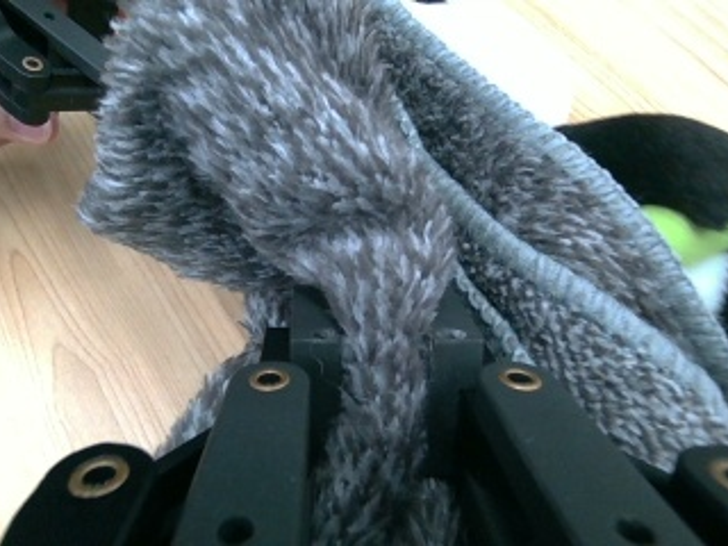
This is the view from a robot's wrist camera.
Prompt: Guess how far the spot at pixel [219, 335] is from the lens. No need to be exact.
Response: 22 centimetres

Prompt: What's the depth to the spot at pixel [422, 321]? No need to be exact.
Response: 8 centimetres

Prompt: Along the viewing direction, how far away is the spot at pixel [164, 403]? No need to be exact.
Response: 21 centimetres

Prompt: At what distance from the camera does the spot at pixel [478, 271] appear? No need to be exact.
Response: 10 centimetres

Prompt: What depth does the camera see the spot at pixel [328, 201] at? No need to be exact.
Response: 8 centimetres

